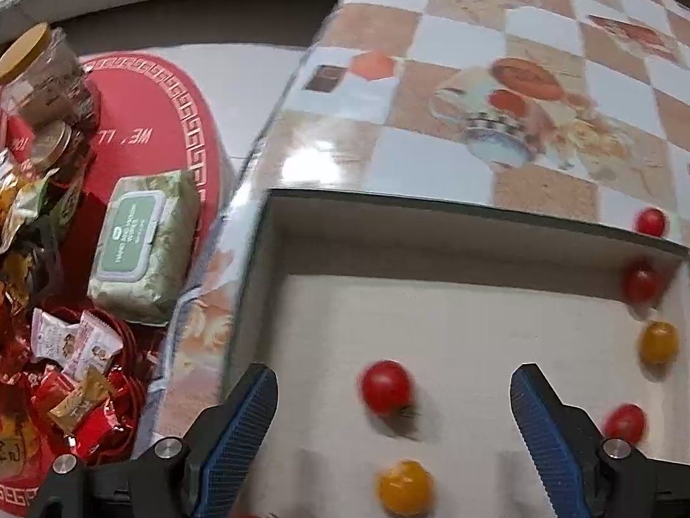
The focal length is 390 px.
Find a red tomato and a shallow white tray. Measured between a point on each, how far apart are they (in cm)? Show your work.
Red tomato: at (385, 383), depth ~ 14.0 cm
Shallow white tray: at (462, 294), depth ~ 17.5 cm
Gap across the image ~ 4.6 cm
Depth gap = 17.5 - 14.0 = 3.5 cm
Distance = sqrt(gap across the image**2 + depth gap**2) = sqrt(4.6**2 + 3.5**2) = 5.8 cm
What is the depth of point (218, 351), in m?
0.16
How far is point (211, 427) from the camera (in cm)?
7.9
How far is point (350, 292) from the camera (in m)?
0.17
